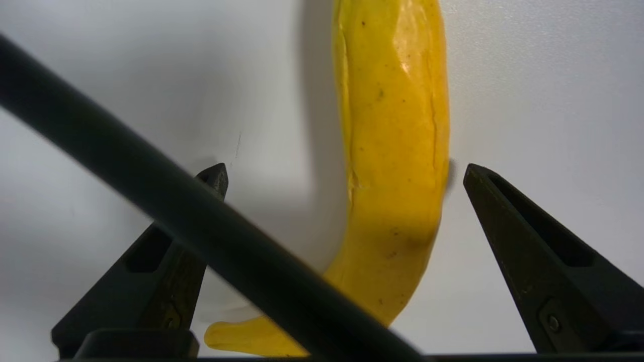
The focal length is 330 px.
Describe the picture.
A yellow banana lies on a pale surface, with a dark bar crossing diagonally in front of it.
depth from camera for the surface at (325, 219)
The surface at (325, 219) sits about 154 millimeters away.
How far from the camera would you say the surface at (406, 170) is?
That's 99 millimeters.
Between the surface at (441, 310) and the banana at (394, 151), which is nearer the lens?
The banana at (394, 151), it seems.
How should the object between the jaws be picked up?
Close the jaws gently around its middle so it isn't squashed.
depth of the surface at (82, 219)
161 millimeters or so.
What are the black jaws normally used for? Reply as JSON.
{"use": "gripping and holding objects"}
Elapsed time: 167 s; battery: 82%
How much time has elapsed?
167 seconds
